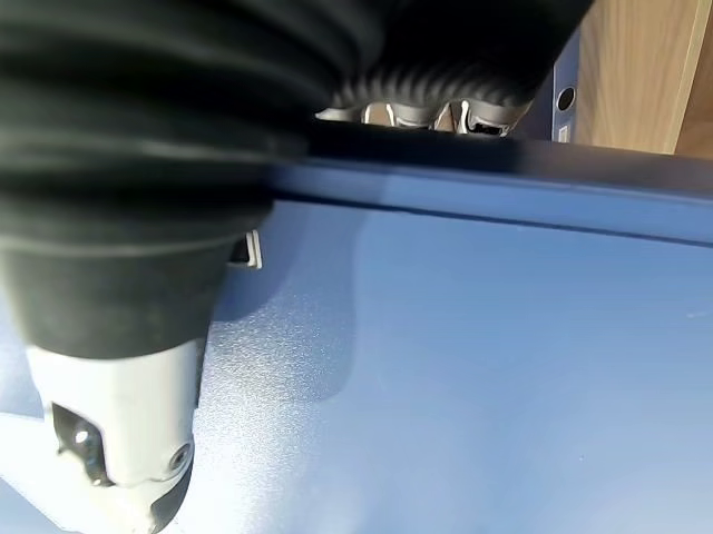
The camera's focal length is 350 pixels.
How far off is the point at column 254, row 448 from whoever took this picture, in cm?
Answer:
Its depth is about 13.8 centimeters.
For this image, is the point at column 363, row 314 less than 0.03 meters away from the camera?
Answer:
Nope.
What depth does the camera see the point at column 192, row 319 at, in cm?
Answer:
That's 6.4 centimeters.
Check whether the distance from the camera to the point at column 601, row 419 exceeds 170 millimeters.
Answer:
Nope.
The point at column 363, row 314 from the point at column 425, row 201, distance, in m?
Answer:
I get 0.027 meters.
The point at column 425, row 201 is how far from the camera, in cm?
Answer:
Somewhere near 6.4 centimeters.
